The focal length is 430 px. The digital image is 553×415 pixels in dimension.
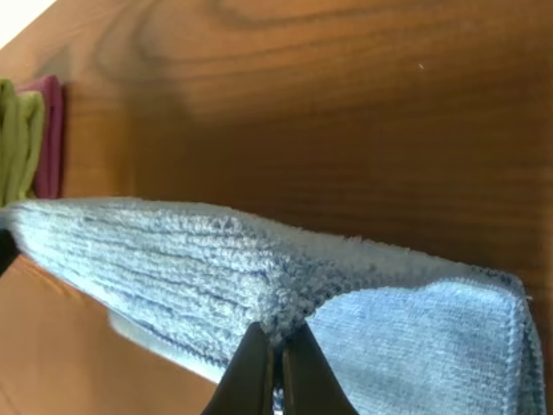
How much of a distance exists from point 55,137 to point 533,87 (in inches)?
18.49

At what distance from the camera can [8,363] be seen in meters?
0.64

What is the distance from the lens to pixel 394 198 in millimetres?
197

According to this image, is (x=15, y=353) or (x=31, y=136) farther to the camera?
(x=15, y=353)

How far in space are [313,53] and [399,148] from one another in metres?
0.07

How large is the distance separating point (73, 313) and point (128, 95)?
244mm

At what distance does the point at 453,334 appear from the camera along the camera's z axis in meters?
0.17

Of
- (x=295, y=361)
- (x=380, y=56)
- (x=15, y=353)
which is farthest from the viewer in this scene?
(x=15, y=353)

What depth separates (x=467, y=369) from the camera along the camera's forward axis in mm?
163

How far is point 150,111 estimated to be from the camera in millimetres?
347

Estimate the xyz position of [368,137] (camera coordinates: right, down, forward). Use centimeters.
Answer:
(4.4, -3.3, 20.6)

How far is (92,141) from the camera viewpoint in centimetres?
42.9

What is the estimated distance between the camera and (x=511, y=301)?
15.4 cm

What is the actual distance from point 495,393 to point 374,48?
6.04 inches

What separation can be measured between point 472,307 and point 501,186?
0.155 ft

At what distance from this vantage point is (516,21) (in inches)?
6.31

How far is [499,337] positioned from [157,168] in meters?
0.27

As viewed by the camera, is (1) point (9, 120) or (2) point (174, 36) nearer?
(2) point (174, 36)

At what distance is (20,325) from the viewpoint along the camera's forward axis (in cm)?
59.5

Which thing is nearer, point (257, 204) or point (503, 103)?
point (503, 103)

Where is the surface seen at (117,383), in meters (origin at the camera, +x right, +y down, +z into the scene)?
(-0.142, 0.158, 0.388)

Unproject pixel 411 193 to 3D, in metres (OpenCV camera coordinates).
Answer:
(0.060, -0.006, 0.191)

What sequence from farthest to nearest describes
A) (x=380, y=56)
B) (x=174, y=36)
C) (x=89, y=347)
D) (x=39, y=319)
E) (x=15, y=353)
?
(x=15, y=353) → (x=39, y=319) → (x=89, y=347) → (x=174, y=36) → (x=380, y=56)
